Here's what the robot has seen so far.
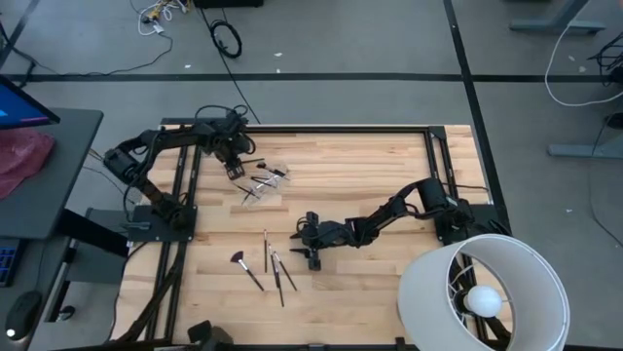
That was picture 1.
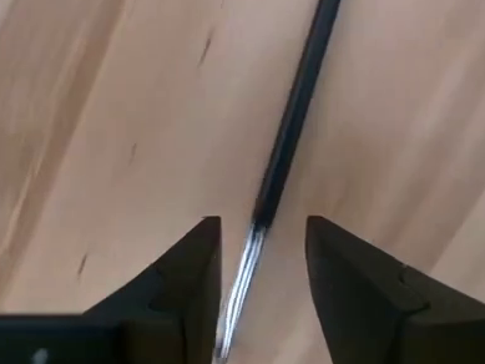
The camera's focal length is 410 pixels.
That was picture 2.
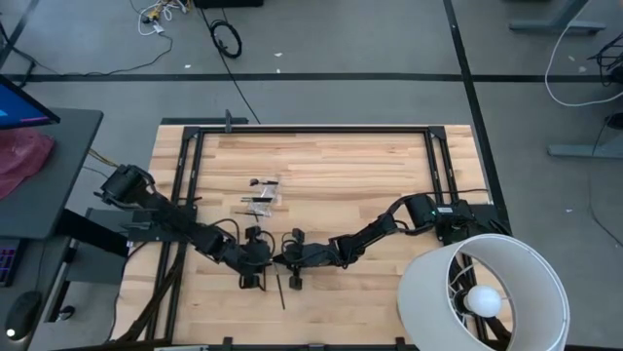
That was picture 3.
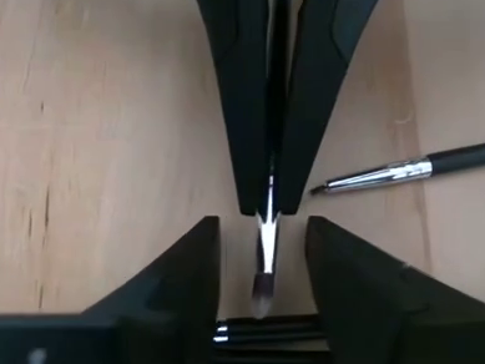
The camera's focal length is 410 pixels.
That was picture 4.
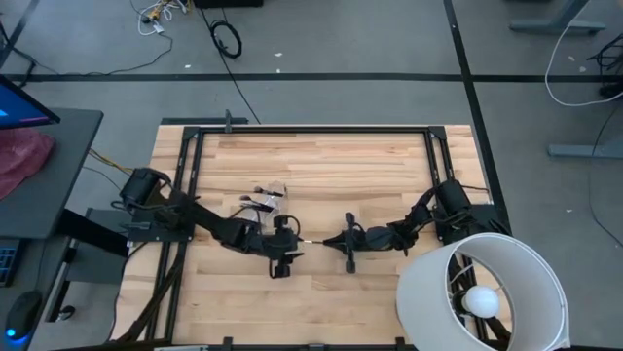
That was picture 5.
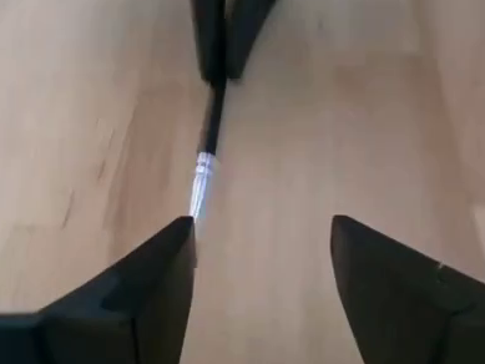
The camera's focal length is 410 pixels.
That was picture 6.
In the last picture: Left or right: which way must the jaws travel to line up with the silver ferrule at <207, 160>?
Left.
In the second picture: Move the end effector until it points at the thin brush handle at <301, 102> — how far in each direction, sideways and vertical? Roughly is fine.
1 centimeter right, 3 centimeters up.
